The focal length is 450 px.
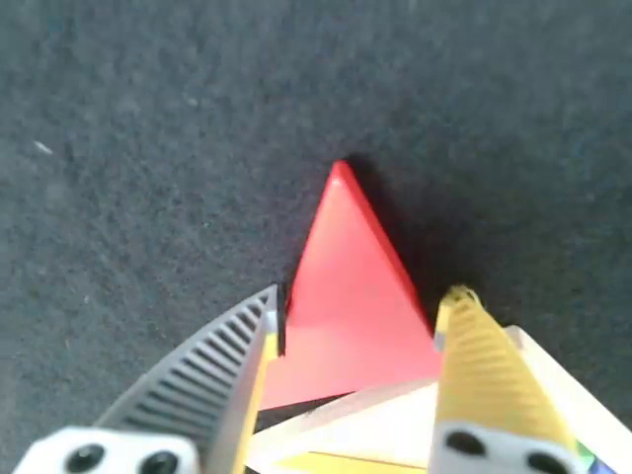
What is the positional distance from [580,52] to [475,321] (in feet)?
0.198

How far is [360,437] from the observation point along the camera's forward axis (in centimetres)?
15.5

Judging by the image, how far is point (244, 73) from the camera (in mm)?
88

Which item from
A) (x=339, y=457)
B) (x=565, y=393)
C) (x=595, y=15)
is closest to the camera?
(x=595, y=15)

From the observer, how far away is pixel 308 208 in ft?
0.346

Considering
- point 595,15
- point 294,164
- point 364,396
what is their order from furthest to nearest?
1. point 364,396
2. point 294,164
3. point 595,15

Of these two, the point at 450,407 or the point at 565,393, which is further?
the point at 565,393

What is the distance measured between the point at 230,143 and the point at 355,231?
0.034m

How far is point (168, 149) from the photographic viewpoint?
0.338 ft

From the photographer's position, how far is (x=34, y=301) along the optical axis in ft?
0.475

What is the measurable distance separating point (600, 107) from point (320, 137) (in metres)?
0.051

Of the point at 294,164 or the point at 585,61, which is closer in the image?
the point at 585,61

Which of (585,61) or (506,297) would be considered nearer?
(585,61)

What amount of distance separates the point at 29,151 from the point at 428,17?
9.5cm

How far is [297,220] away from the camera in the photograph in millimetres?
108

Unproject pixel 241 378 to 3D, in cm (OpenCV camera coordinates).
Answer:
(-1.3, 3.0, 9.2)

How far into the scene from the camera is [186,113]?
0.316 ft

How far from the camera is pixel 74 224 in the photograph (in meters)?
0.122

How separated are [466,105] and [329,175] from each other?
3.1 cm

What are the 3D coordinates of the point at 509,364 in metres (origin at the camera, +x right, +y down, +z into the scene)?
(0.042, 0.027, 0.093)

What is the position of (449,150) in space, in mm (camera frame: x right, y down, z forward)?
(29, -16, 90)

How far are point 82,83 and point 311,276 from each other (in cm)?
6.7

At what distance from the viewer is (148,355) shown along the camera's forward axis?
0.153 metres
